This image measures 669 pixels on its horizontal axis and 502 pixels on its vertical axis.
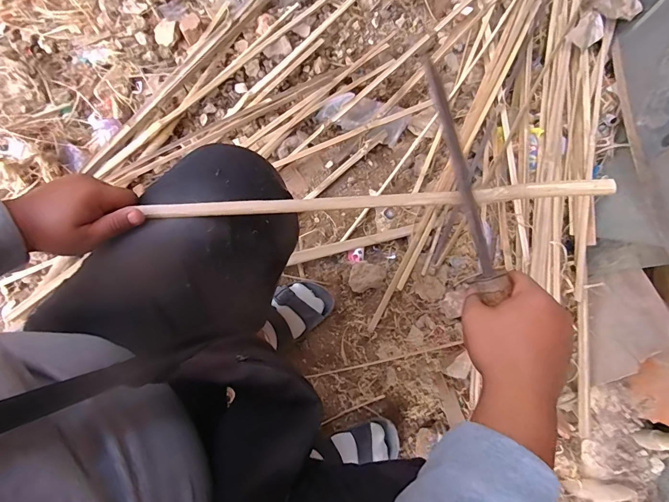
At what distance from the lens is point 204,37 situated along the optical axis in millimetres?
931

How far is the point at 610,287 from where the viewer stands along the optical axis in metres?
0.740

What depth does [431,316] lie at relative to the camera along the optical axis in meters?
0.770

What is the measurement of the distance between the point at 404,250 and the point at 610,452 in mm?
522

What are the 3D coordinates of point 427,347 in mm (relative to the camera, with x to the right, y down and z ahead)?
(186, 195, 747)

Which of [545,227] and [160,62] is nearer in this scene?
[545,227]

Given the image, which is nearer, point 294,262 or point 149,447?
point 149,447

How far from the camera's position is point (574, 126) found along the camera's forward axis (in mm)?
866

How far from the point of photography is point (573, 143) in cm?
85.3

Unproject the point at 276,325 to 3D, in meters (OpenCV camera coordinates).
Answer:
(-0.115, 0.148, 0.726)

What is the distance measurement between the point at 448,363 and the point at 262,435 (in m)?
0.483

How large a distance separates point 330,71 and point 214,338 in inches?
32.09

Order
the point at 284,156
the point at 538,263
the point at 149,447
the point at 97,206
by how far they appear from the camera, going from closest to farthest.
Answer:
1. the point at 149,447
2. the point at 97,206
3. the point at 538,263
4. the point at 284,156

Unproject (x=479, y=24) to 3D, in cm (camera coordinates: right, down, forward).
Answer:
(35.8, -55.8, 93.2)

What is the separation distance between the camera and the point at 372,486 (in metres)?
0.357

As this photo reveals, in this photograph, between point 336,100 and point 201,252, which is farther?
point 336,100

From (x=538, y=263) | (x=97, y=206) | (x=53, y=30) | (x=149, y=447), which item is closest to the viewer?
(x=149, y=447)

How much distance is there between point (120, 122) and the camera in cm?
85.1

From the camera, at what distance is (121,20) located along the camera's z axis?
96.6 centimetres

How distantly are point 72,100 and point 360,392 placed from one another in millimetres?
951

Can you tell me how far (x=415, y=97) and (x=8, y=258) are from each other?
3.027 feet

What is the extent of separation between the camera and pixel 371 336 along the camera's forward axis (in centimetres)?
75.9

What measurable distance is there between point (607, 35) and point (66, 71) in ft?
4.429
